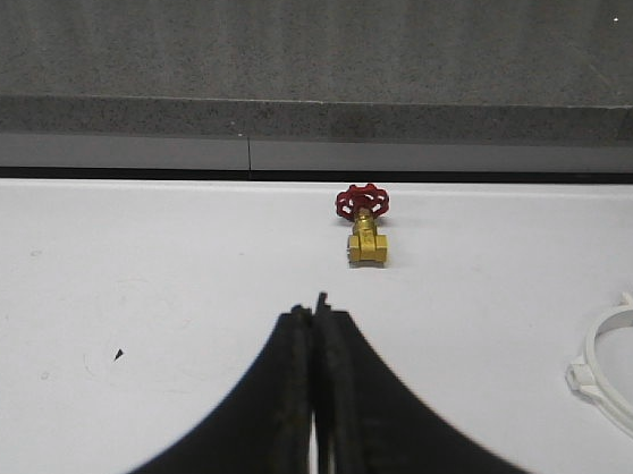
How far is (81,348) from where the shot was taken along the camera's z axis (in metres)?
0.424

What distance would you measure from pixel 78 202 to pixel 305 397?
53.6 cm

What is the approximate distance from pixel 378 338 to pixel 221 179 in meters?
0.260

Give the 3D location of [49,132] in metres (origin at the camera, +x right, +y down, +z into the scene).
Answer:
(-0.268, -0.105, 0.556)

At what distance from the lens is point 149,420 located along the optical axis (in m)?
0.381

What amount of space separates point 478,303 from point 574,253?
0.121 m

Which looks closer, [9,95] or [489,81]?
[9,95]

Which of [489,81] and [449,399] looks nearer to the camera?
[449,399]

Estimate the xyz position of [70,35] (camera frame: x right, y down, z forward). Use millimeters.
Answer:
(-285, -234, 642)

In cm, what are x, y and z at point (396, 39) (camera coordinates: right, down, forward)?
(9.6, -23.7, 66.3)

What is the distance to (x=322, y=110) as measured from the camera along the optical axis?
21.22 inches

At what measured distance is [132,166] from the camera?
58.8 centimetres

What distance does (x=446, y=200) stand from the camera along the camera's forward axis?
0.581 meters

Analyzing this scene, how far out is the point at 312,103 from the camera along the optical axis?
0.533 meters

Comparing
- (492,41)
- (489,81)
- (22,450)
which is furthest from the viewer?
(492,41)

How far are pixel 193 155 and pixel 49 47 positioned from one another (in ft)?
0.693

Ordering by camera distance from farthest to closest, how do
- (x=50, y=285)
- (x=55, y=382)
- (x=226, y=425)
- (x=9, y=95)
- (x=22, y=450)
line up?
(x=9, y=95) > (x=50, y=285) > (x=55, y=382) > (x=22, y=450) > (x=226, y=425)

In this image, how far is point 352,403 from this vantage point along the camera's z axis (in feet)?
0.259

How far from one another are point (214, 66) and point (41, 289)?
28.4 centimetres

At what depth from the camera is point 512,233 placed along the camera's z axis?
0.542m

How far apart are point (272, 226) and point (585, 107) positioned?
322 millimetres

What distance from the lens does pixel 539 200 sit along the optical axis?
23.02 inches
